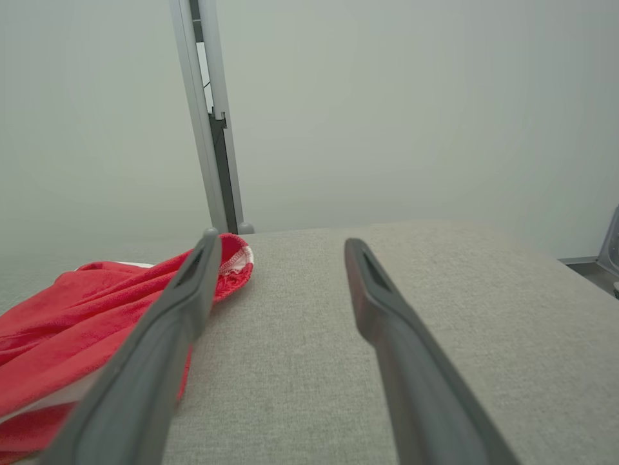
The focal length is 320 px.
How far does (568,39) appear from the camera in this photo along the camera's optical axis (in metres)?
0.631

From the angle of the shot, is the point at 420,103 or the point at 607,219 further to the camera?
the point at 607,219

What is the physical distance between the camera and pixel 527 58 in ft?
2.102

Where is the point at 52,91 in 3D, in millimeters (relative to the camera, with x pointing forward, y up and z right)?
(572, 280, -509)

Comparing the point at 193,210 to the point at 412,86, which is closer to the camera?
the point at 412,86

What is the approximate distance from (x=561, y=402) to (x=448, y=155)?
603 millimetres

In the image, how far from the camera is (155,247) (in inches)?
16.42

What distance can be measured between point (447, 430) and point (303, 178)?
675 mm

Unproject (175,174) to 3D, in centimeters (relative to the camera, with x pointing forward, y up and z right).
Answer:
(67.1, 12.8, -29.5)

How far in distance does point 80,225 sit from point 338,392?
742 mm

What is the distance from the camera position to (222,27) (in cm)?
57.1

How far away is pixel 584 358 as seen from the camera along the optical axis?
233 millimetres

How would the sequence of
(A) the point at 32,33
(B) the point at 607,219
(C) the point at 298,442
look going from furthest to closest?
(B) the point at 607,219 → (A) the point at 32,33 → (C) the point at 298,442

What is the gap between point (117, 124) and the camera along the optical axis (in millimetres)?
614

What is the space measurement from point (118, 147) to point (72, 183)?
14.2 centimetres

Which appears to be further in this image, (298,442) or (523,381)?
(523,381)

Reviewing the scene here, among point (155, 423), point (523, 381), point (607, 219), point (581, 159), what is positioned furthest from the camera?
point (607, 219)

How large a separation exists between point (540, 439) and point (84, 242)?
2.815 feet

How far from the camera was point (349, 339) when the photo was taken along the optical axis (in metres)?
0.252

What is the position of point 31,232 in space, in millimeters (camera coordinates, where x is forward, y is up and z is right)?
(686, -1, -656)

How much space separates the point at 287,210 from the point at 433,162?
0.344 meters

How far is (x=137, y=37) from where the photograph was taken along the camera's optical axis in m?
0.555

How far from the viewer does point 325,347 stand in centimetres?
24.5
